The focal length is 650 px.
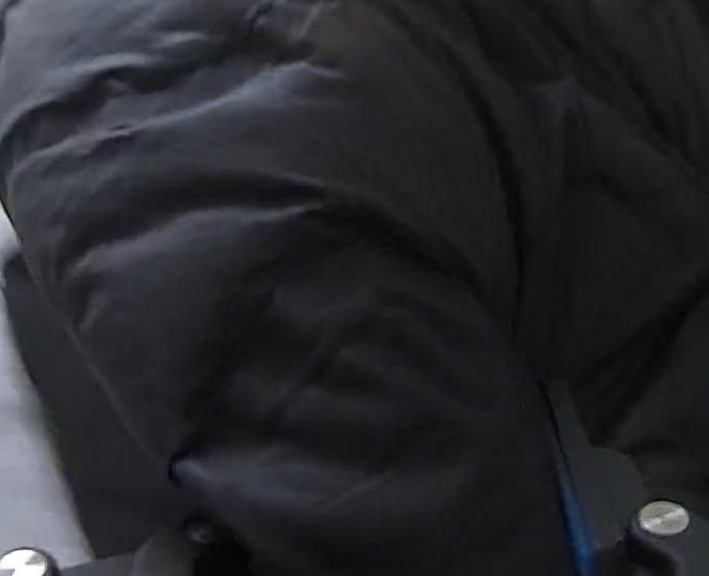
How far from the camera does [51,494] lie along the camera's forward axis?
0.341 metres

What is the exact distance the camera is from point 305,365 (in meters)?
0.090

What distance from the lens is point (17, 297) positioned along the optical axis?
38.7cm

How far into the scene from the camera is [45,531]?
32.1 centimetres

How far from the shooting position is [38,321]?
37.2 centimetres

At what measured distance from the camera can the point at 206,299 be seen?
91 millimetres

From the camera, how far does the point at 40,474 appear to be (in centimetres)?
34.4
